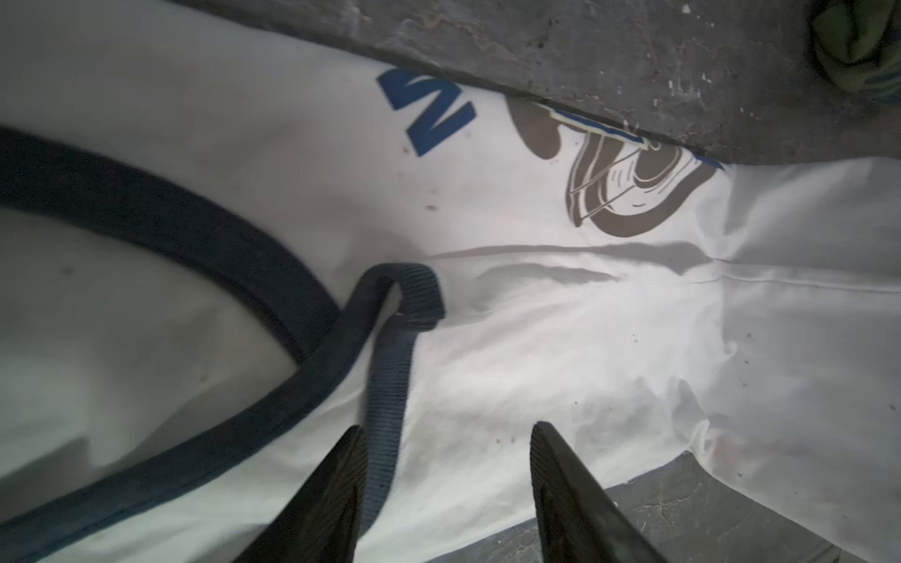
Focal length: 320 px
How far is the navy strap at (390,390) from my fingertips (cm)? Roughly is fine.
~4 cm
